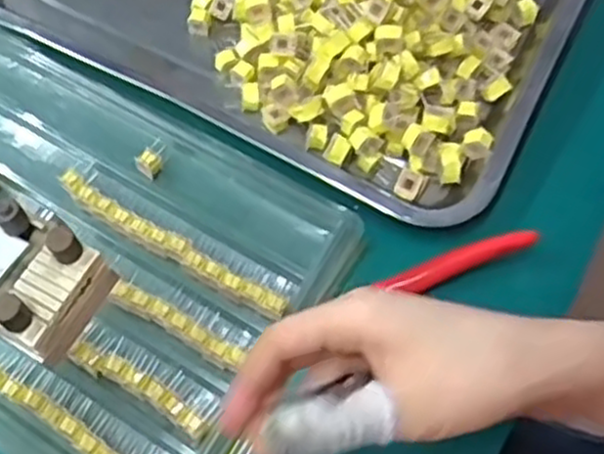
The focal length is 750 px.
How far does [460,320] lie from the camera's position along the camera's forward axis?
1.037 ft

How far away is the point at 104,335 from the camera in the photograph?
1.363 feet

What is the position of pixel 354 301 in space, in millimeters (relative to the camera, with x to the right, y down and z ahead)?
(21, 30, 311)

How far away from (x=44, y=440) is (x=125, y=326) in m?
0.072

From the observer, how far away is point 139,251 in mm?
436

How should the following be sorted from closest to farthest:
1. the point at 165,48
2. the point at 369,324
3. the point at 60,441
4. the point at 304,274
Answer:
the point at 369,324 < the point at 60,441 < the point at 304,274 < the point at 165,48

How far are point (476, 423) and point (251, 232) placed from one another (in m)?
0.191

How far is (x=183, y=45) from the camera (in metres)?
0.500

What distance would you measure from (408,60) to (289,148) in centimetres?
8.7

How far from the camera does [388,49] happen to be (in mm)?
451

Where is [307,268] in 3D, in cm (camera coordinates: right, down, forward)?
(0.2, 2.4, 43.7)

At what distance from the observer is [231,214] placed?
453 millimetres

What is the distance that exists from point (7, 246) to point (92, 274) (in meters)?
0.033

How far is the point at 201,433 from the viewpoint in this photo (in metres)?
0.386

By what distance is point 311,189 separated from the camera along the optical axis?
0.448 meters

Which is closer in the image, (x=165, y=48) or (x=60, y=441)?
(x=60, y=441)

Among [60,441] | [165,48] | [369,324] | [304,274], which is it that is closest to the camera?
[369,324]

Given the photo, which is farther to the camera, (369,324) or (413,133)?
(413,133)

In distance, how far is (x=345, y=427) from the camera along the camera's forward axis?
27.9 cm

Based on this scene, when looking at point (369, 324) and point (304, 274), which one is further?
point (304, 274)

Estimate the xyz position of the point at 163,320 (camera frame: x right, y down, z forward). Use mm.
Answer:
(-76, 51, 413)

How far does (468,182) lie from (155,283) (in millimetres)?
197

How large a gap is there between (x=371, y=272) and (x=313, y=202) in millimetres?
54
